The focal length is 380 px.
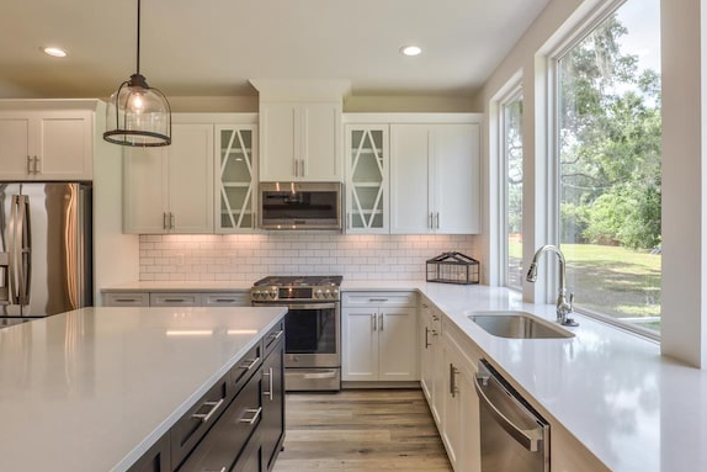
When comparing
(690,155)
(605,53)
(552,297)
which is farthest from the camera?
(552,297)

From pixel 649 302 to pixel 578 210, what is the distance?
0.70 metres

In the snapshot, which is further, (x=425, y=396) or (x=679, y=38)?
(x=425, y=396)

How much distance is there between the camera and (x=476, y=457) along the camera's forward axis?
1.63 meters

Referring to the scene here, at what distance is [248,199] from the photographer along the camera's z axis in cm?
359

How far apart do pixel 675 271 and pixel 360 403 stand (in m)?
2.41

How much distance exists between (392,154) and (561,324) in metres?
2.18

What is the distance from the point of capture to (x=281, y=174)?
138 inches

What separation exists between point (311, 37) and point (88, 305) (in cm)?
277

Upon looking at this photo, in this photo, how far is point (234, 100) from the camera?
3.92 meters

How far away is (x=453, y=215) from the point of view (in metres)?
3.57

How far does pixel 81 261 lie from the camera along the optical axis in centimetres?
315

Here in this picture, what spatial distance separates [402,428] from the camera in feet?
8.78

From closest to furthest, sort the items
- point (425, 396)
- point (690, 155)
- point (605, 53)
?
point (690, 155)
point (605, 53)
point (425, 396)

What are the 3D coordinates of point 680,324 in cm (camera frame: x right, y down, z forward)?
(117, 32, 132)

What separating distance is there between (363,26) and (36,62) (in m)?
2.63

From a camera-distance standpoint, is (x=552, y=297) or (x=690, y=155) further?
(x=552, y=297)

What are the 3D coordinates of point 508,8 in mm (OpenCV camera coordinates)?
(934, -1372, 2293)

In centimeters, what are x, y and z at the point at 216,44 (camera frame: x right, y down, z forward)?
(-98, -137, 282)

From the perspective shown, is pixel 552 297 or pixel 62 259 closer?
pixel 552 297

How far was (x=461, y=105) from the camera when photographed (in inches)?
152

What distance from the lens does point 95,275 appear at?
3261 millimetres

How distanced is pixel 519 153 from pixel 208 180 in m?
2.72
